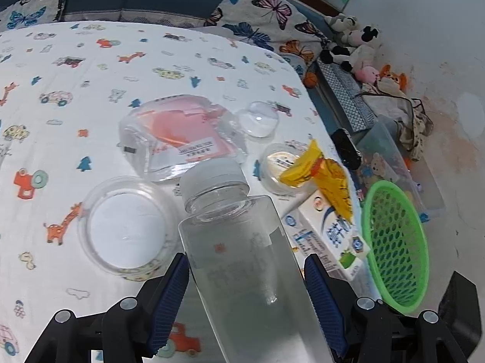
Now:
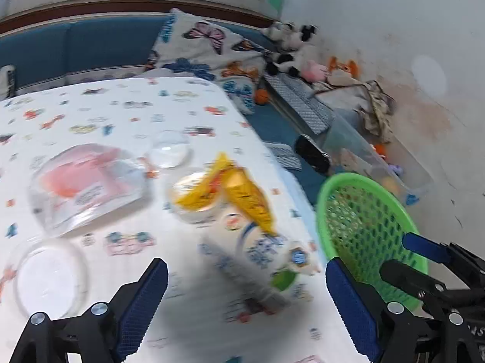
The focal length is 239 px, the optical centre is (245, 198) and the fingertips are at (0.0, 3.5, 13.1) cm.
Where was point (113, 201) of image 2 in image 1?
[218, 159]
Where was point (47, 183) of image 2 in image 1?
[148, 125]
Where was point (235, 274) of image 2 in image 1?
[310, 247]
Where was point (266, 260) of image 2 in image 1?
[338, 241]
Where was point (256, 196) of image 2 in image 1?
[347, 190]
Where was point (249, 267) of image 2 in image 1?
[327, 244]
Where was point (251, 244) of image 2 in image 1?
[329, 226]
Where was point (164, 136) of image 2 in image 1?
[257, 107]
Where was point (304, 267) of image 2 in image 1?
[359, 253]
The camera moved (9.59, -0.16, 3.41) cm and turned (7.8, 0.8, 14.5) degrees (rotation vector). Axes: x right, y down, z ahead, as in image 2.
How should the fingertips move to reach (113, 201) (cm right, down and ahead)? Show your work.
Same point in image 1: (218, 159)
Lens distortion: too large to triangulate
Depth by eye ≈ 20.6 cm
Right of the camera ≈ -12.7 cm
Down from the camera ≈ 0.4 cm
Offset = (right, down, depth) − fingertips = (-12.7, 0.4, 20.6) − (0.0, 3.5, 13.1) = (-12.7, -3.1, 7.5) cm
Between the fingers? no
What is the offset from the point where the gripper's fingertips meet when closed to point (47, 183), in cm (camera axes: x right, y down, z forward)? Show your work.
Same point in image 1: (148, 125)
Lens distortion: too large to triangulate
Depth by eye ≈ 18.1 cm
Right of the camera ≈ -20.2 cm
Down from the camera ≈ -1.5 cm
Offset = (right, down, depth) − fingertips = (-20.2, -1.5, 18.1) − (0.0, 3.5, 13.1) = (-20.2, -5.0, 5.0) cm
Between the fingers? no
